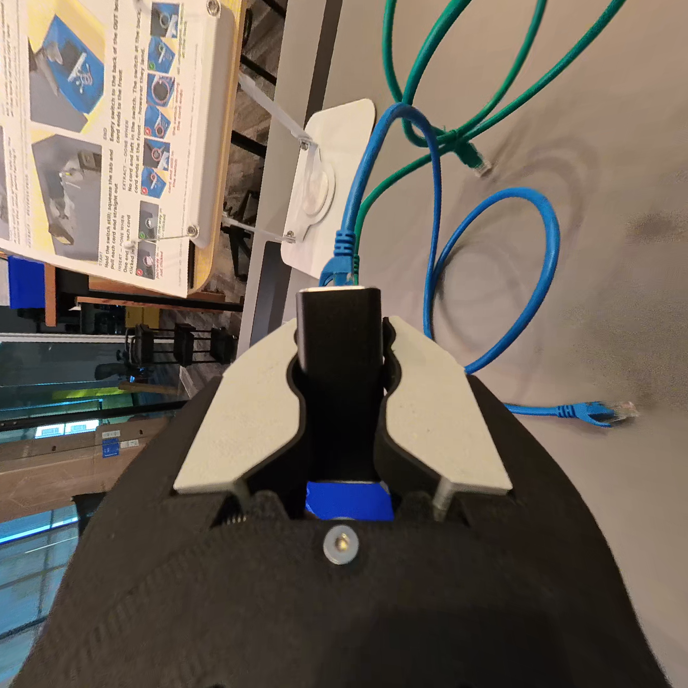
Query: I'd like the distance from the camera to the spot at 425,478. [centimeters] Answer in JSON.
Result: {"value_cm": 6.4}
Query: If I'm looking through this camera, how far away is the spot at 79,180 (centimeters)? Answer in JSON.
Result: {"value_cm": 31.7}
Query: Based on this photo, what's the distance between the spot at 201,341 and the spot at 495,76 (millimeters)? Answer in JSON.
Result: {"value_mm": 3593}
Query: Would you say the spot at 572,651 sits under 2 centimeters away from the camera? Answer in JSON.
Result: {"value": false}
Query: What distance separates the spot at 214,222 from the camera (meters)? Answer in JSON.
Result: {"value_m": 0.318}
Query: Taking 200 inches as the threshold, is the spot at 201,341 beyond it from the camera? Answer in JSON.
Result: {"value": false}
